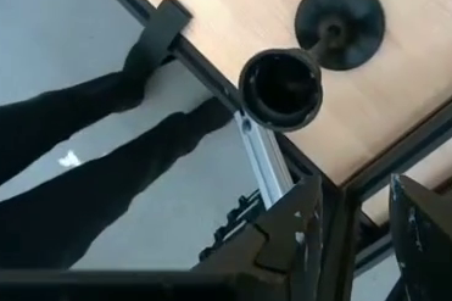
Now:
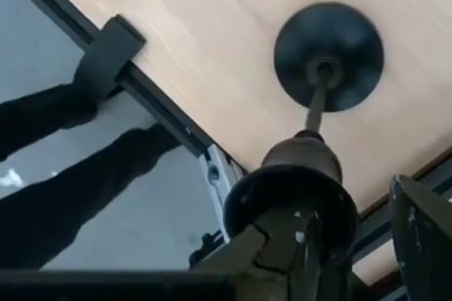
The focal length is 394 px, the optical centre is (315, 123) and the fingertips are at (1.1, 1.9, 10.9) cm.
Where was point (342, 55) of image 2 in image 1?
[348, 20]
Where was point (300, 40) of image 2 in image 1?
[315, 10]
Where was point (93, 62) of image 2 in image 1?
[150, 35]
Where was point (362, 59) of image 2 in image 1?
[362, 23]
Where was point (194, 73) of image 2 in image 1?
[230, 41]
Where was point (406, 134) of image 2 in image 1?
[407, 90]
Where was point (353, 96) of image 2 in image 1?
[358, 56]
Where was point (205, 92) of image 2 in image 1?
[239, 56]
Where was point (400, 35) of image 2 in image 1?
[398, 4]
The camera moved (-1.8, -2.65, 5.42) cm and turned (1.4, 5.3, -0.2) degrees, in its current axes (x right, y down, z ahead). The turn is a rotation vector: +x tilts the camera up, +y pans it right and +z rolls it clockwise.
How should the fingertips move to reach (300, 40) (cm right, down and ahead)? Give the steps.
In image 1: (315, 10)
Lens distortion: small
With the camera's turn undone = (315, 10) rotated by (-1.4, -5.3, 0.2) degrees = (279, 20)
Parallax in x = 279 − 300 = -21 px
Pixels from centre = 279 − 315 = -36 px
Depth = (focal length × move right − pixels from centre × move ahead) ÷ parallax = (394 × (-1.8) − (-36) × 5.42) ÷ (-21) = (-709.2 − (-195.12)) ÷ (-21) = -514.08 ÷ (-21) = 24.5 cm
Right of the camera = (x − centre x) × depth ÷ focal length = (300 − 315) × 24.5 ÷ 394 = -0.9 cm
Down from the camera = (y − centre y) × depth ÷ focal length = (40 − 123) × 24.5 ÷ 394 = -5.2 cm
Offset = (right, down, depth) − fingertips = (-0.9, -5.2, 24.5) − (1.1, 1.9, 10.9) = (-2.0, -7.1, 13.6) cm
Would closing now pinch that exact spot? no
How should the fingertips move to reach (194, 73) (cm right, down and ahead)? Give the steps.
In image 1: (230, 41)
Lens distortion: small
With the camera's turn undone = (230, 41) rotated by (-1.4, -5.3, 0.2) degrees = (192, 49)
Parallax in y = 49 − 73 = -24 px
Pixels from centre = 49 − 123 = -74 px
Depth = (focal length × move down − pixels from centre × move ahead) ÷ parallax = (394 × (-2.65) − (-74) × 5.42) ÷ (-24) = (-1044.1 − (-401.08)) ÷ (-24) = -643.02 ÷ (-24) = 26.8 cm
Right of the camera = (x − centre x) × depth ÷ focal length = (194 − 315) × 26.8 ÷ 394 = -8.2 cm
Down from the camera = (y − centre y) × depth ÷ focal length = (73 − 123) × 26.8 ÷ 394 = -3.4 cm
Offset = (right, down, depth) − fingertips = (-8.2, -3.4, 26.8) − (1.1, 1.9, 10.9) = (-9.3, -5.3, 15.9) cm
Would closing now pinch that exact spot? no
